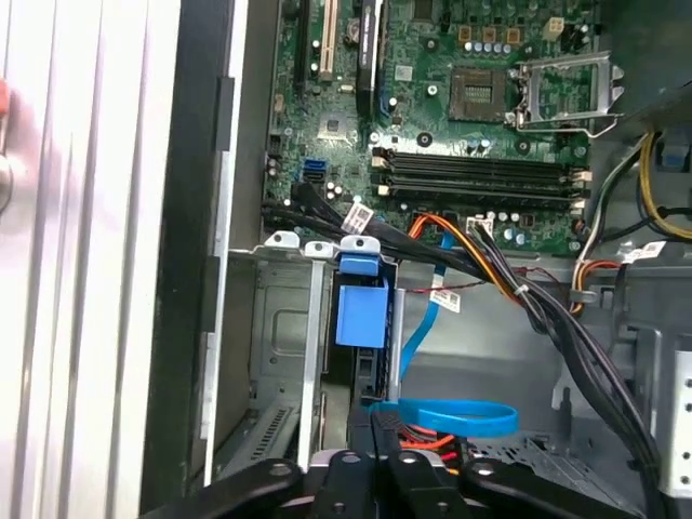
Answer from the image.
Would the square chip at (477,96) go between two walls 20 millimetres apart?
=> no
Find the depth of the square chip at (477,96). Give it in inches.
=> Its depth is about 12.9 inches.
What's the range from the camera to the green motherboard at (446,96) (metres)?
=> Depth: 0.329 metres.
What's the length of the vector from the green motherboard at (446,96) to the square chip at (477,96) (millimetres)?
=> I'd say 24 millimetres.
